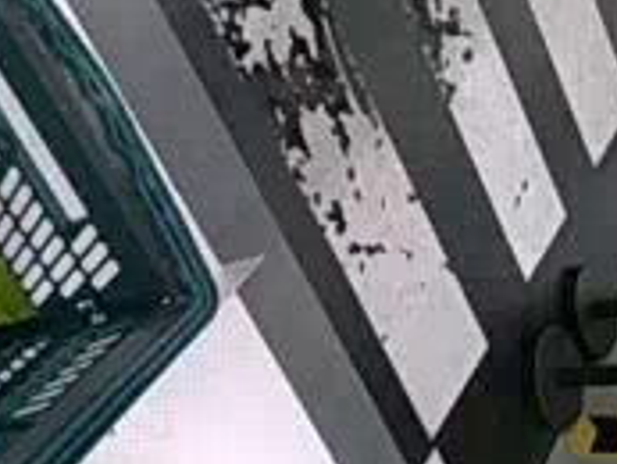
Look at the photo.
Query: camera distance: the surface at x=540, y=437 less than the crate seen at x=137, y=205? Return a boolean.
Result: False
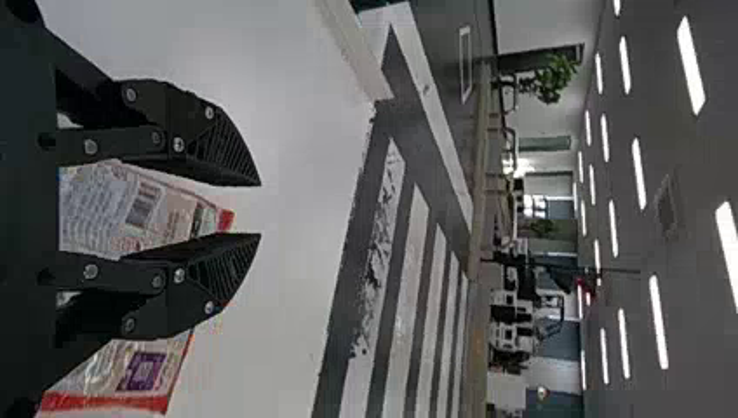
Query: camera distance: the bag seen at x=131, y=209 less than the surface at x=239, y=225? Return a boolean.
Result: True
